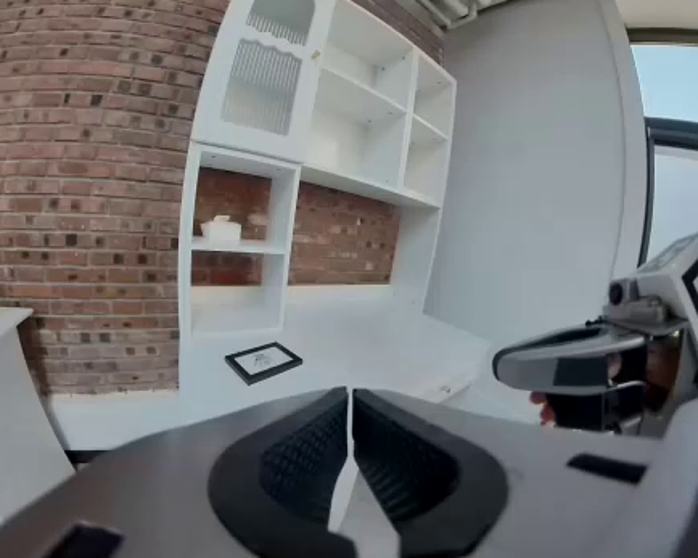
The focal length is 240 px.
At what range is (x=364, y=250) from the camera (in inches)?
50.82

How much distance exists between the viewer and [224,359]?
0.537m

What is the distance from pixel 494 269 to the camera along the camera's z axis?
45.69 inches

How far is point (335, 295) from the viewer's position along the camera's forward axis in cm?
113.6

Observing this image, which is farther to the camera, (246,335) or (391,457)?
(246,335)

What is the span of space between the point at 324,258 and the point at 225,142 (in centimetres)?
71.2

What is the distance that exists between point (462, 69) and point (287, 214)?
1.575 metres

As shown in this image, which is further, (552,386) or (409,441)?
(552,386)

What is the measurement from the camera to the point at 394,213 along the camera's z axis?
1.361m

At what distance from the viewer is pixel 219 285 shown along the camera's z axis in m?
0.899

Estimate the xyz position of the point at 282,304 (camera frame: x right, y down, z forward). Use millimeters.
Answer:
(-205, 80, 730)

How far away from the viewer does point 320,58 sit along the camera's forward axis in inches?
22.27

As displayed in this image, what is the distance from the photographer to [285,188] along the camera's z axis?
2.335 ft

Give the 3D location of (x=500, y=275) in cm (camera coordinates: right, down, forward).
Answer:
(78.5, -1.2, 113.8)

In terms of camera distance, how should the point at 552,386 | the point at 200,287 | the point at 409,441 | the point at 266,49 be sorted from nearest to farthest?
1. the point at 409,441
2. the point at 552,386
3. the point at 266,49
4. the point at 200,287

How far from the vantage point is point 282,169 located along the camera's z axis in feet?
2.184

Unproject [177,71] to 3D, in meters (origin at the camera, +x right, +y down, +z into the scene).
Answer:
(-0.613, -0.734, 0.585)

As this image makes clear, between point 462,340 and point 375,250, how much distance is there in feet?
2.182

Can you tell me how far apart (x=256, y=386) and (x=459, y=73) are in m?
1.963

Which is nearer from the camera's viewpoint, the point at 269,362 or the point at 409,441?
the point at 409,441

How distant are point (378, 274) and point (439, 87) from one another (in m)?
1.075

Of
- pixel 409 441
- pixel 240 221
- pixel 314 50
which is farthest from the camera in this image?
pixel 240 221

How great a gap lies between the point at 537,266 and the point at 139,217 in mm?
1682
